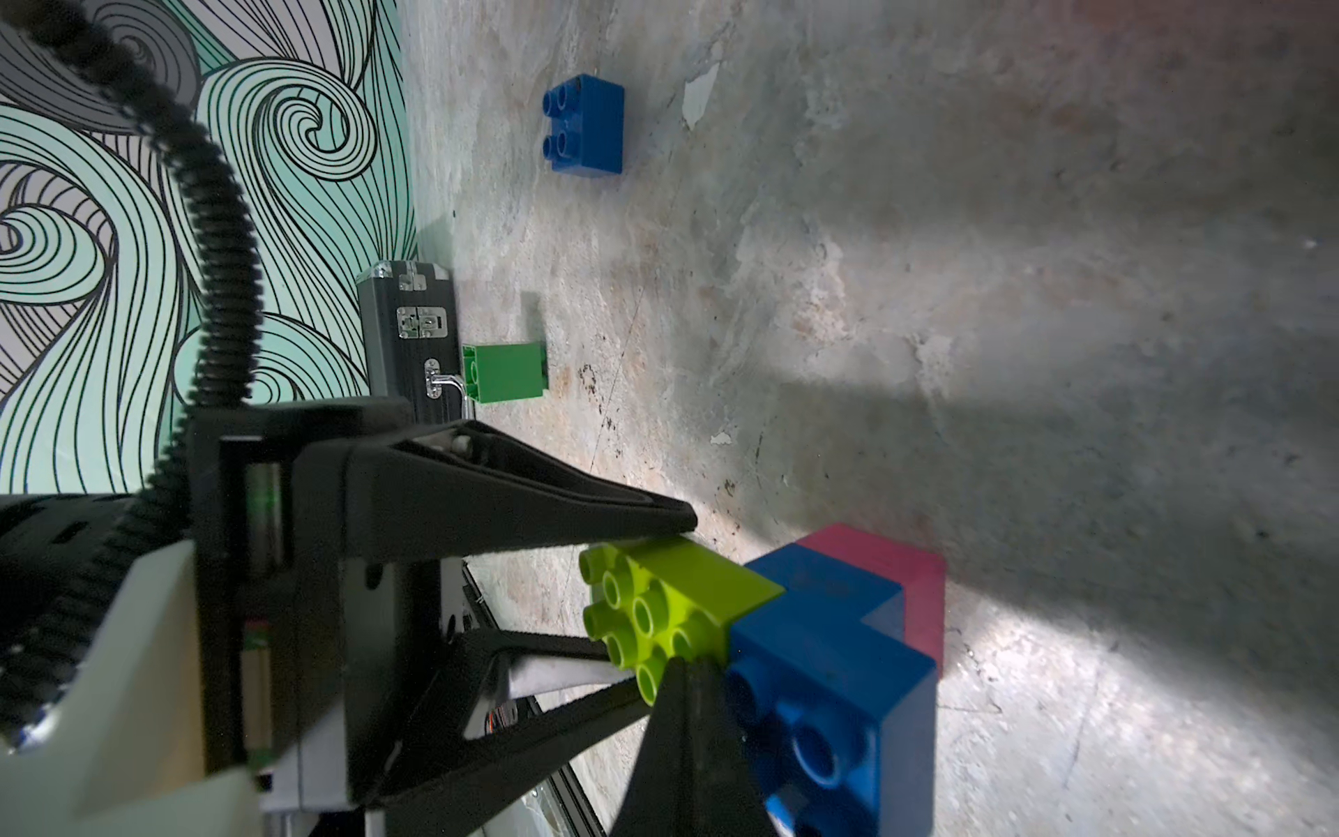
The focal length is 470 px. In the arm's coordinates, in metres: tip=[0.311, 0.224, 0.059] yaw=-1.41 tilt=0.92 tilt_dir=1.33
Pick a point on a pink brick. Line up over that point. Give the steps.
Pink brick: at (883, 564)
Going straight down, the gripper lands at: (854, 583)
Error right in the picture ≈ 0.014 m
Error up in the picture ≈ 0.014 m
Picture right, in the arm's axes = (cos(yaw), sin(yaw)) = (cos(-1.41), sin(-1.41)) = (0.160, -0.987)
Picture up, in the arm's axes = (-sin(yaw), cos(yaw)) = (0.987, 0.160)
Move = error right × picture right + error up × picture up = 0.014 × (0.160, -0.987) + 0.014 × (0.987, 0.160) = (0.016, -0.012) m
Goal = tip + move = (0.311, 0.224) + (0.016, -0.012) = (0.327, 0.212) m
Length of the move = √(0.016² + (-0.012)²) = 0.02000 m
Lined up to begin with (within 0.02 m)? 0.02000 ≥ 0.02, so no
